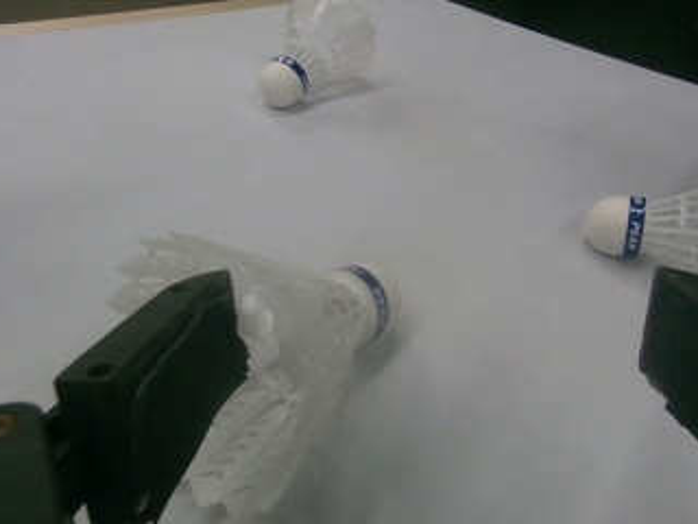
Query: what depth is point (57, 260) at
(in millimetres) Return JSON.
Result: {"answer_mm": 185}
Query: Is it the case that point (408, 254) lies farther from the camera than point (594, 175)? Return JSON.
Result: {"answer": false}
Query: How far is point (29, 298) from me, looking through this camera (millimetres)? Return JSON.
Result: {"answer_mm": 172}
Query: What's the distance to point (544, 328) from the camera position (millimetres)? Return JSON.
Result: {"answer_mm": 169}
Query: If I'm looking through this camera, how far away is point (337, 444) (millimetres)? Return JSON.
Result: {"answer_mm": 135}
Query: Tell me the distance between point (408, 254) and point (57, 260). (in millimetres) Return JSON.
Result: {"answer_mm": 133}
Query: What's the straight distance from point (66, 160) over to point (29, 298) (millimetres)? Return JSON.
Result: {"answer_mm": 91}
